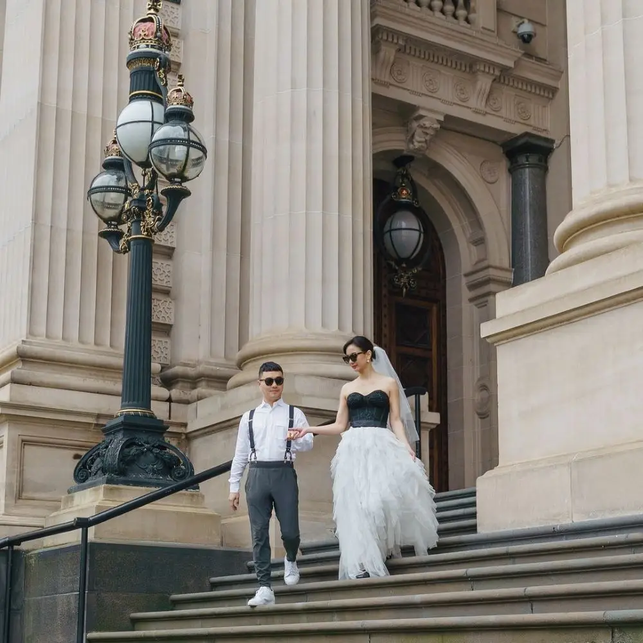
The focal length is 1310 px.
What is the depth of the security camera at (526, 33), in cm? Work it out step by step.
Opposite edges: (518, 23), (533, 40)
Real span ≈ 31.8 cm
Span in pixels = √((533 - 518)² + (40 - 23)²) = 23 px
Depth = focal length · real span / span in pixels = 1310 · 31.8 / 23 = 1811.2 cm
